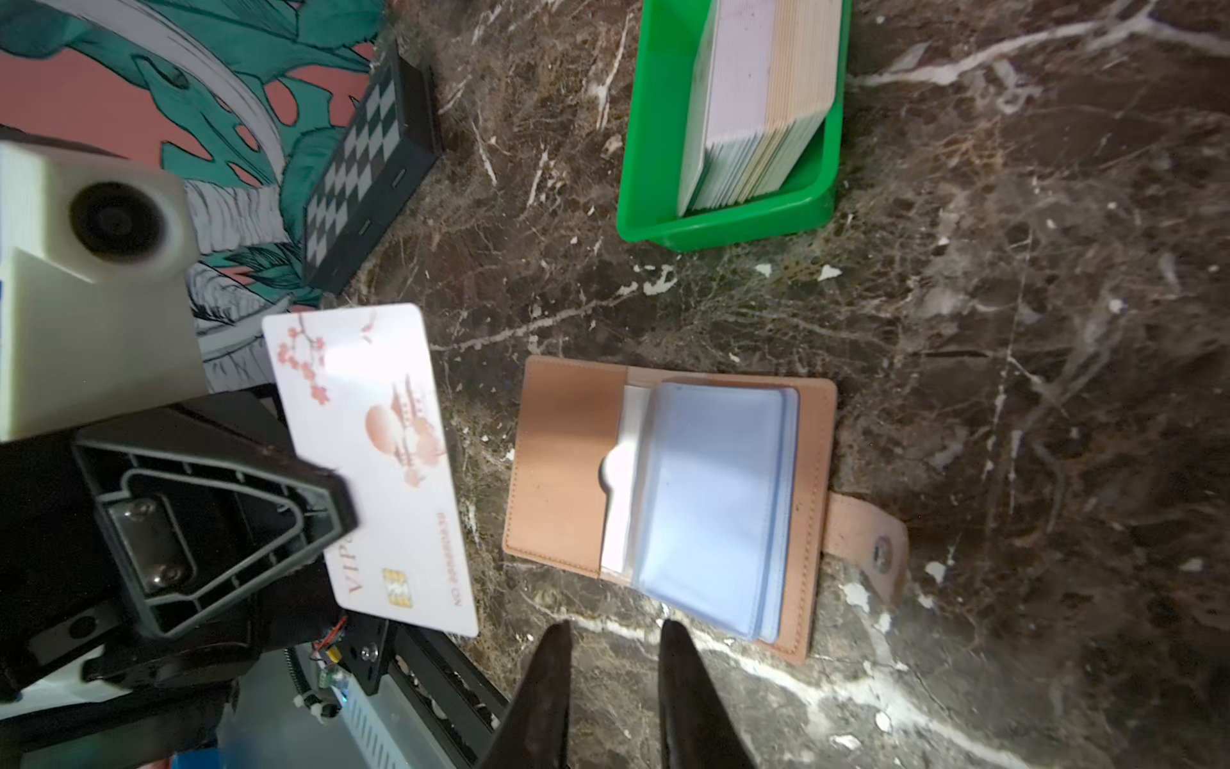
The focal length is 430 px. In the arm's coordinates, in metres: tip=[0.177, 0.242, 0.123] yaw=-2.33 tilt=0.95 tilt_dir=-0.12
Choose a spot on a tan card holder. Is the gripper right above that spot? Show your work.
Tan card holder: pixel (565, 466)
Where the gripper would land: (774, 584)
Error right in the image ≈ -0.099 m
Error up in the image ≈ 0.049 m
Image right, in the arm's axes = (cos(yaw), sin(yaw)) = (cos(-2.33), sin(-2.33)) = (-0.688, -0.725)
Image up, in the arm's axes = (-sin(yaw), cos(yaw)) = (0.725, -0.688)
Move = error right × image right + error up × image up = -0.099 × (-0.688, -0.725) + 0.049 × (0.725, -0.688) = (0.104, 0.038) m
Goal = tip + move = (0.177, 0.242) + (0.104, 0.038) = (0.281, 0.280) m
Distance to move = √(0.104² + 0.038²) = 0.111 m
Lined up (within 0.02 m)? 0.111 ≥ 0.02, so no
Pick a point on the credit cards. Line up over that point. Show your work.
Credit cards: pixel (373, 453)
Where the gripper would land: (774, 584)
Error right in the image ≈ -0.055 m
Error up in the image ≈ 0.042 m
Image right, in the arm's axes = (cos(yaw), sin(yaw)) = (cos(-2.33), sin(-2.33)) = (-0.688, -0.725)
Image up, in the arm's axes = (-sin(yaw), cos(yaw)) = (0.725, -0.688)
Move = error right × image right + error up × image up = -0.055 × (-0.688, -0.725) + 0.042 × (0.725, -0.688) = (0.068, 0.011) m
Goal = tip + move = (0.177, 0.242) + (0.068, 0.011) = (0.245, 0.253) m
Distance to move = √(0.068² + 0.011²) = 0.069 m
Lined up to begin with (within 0.02 m)? 0.069 ≥ 0.02, so no
